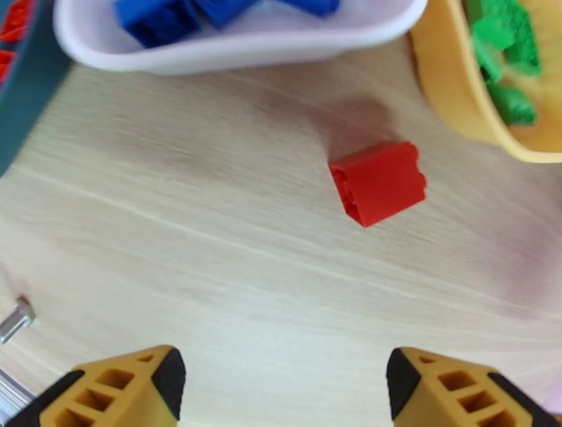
If the photo were rotated 180 degrees, which side would the yellow tray at (453, 86) end up on, right or left?
Answer: Left
If the photo were rotated a quarter turn clockwise, would the red lego at (379, 181) end up nearer the top or bottom?
Answer: Bottom
